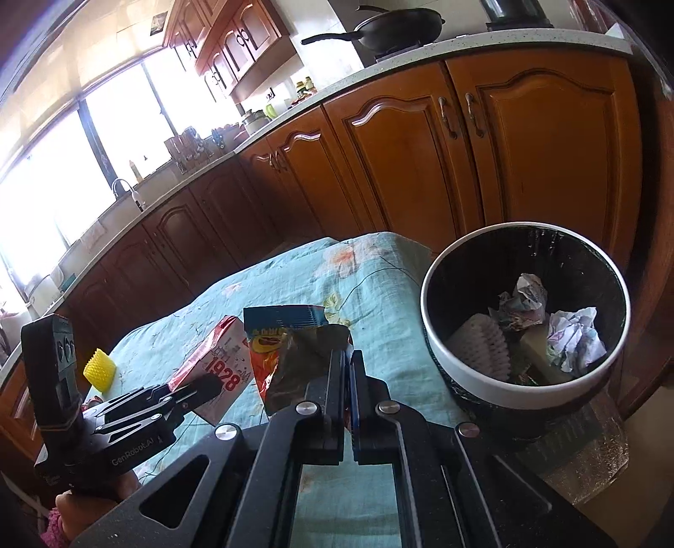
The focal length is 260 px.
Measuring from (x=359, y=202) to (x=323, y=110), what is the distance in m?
0.385

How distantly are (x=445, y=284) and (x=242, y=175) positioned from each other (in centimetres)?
157.7

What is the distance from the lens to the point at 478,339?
0.220 m

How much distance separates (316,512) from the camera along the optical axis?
128mm

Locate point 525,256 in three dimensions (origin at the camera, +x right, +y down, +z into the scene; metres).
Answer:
(0.213, -0.038, 0.247)

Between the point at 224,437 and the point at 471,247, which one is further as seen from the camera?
the point at 471,247

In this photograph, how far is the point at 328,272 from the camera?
1.190ft

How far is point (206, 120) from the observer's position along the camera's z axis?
1639 mm

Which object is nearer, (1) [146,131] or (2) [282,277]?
(2) [282,277]

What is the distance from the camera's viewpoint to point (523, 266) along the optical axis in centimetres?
25.2

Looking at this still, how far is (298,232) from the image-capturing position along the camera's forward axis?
1.512m

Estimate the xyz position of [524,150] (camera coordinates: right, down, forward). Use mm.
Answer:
(415, -317, 421)

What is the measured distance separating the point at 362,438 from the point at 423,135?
2.370 feet

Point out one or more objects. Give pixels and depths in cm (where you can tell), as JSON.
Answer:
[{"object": "orange snack wrapper", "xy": [291, 358], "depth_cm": 12.0}, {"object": "pale countertop", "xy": [484, 42]}, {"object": "trash bin", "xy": [522, 381]}]

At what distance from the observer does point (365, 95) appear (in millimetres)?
597

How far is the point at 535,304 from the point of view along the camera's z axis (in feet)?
0.698

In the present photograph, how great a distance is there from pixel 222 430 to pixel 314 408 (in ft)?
0.103

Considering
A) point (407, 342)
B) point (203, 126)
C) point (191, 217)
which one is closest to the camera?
point (407, 342)
